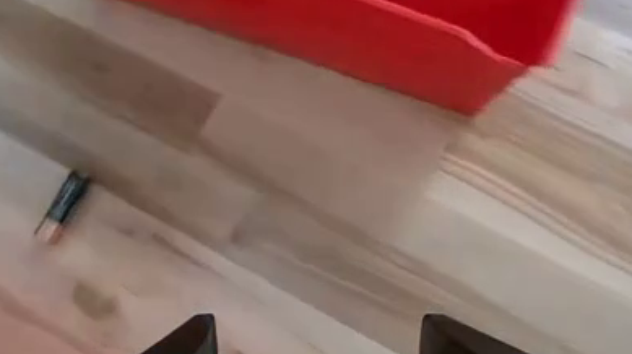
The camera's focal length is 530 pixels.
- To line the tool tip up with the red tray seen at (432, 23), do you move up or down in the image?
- Up
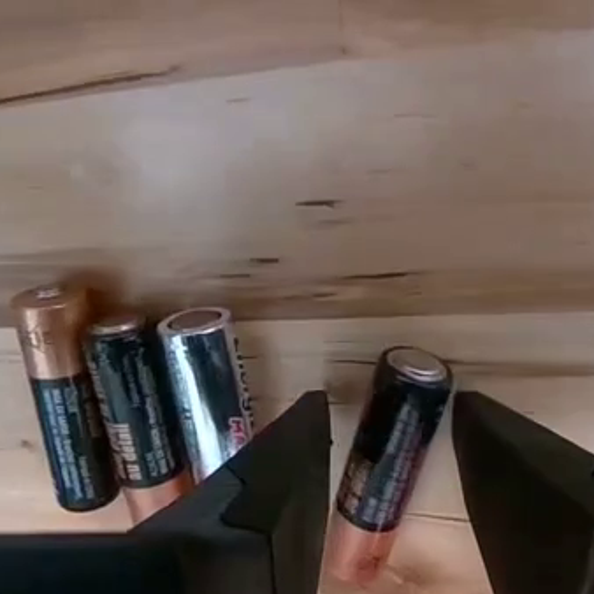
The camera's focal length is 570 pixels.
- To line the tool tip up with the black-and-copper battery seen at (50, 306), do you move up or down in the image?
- Up
